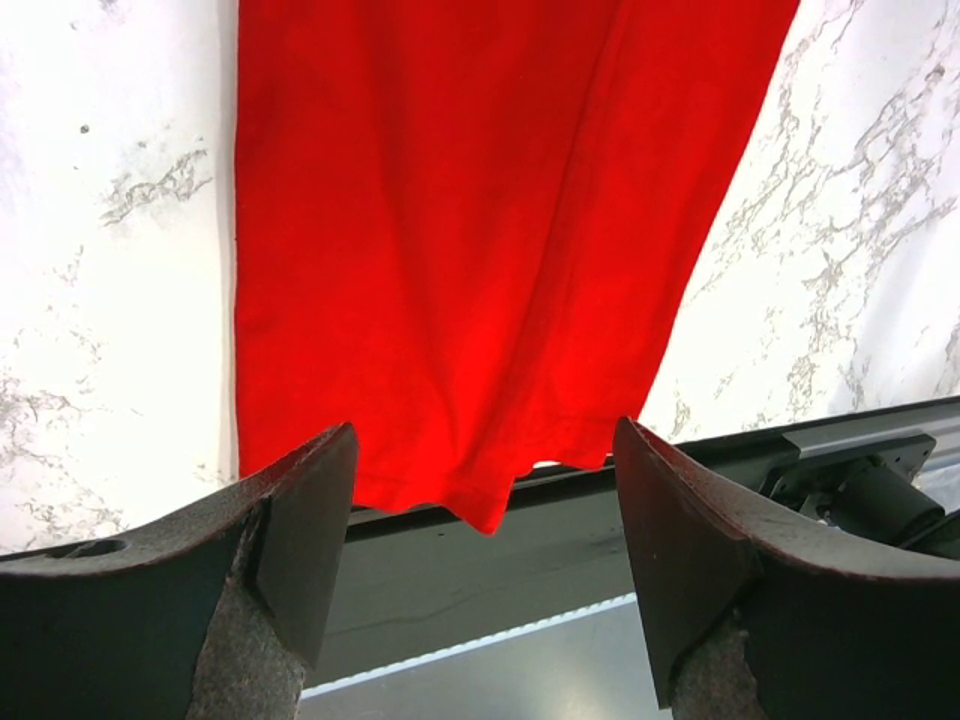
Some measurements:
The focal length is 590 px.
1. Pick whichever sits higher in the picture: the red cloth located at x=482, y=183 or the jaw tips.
The red cloth located at x=482, y=183 is higher in the picture.
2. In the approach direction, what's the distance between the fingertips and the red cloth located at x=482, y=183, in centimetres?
Close to 11.6 centimetres.
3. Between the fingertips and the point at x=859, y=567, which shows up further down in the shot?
In the shot, the point at x=859, y=567 appears further down.
